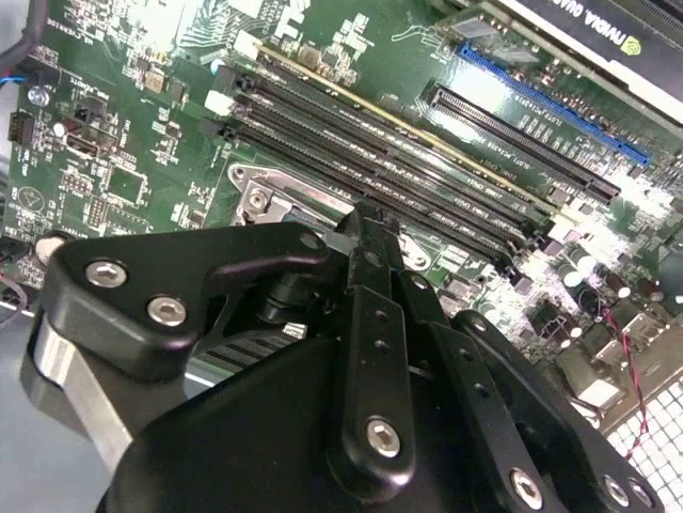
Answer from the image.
(1) How far does the socket at [261, 198] lie from the point of view of this shot in cm? Return JSON.
Solution: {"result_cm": 19}
(2) So how far away from us is the spot at [447, 471] in this picture in cm? Return JSON.
Solution: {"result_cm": 7}
(3) How far back from the lens is the spot at [101, 157] in cm? Return JSON.
Solution: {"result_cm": 19}
(4) How far is the spot at [323, 333] from where the picture was taken in cm? Return JSON.
Solution: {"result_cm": 10}
(5) Where along the depth axis is the spot at [275, 253], counting from the camera in cm? Return JSON.
Solution: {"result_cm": 10}
(6) Is the spot at [646, 153] nearer to the camera than the spot at [275, 308], or the other way round? Return JSON.
Solution: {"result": "spot at [275, 308]"}
(7) What's the distance to the spot at [443, 78] from the camera position in cm? Return JSON.
Solution: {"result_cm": 17}
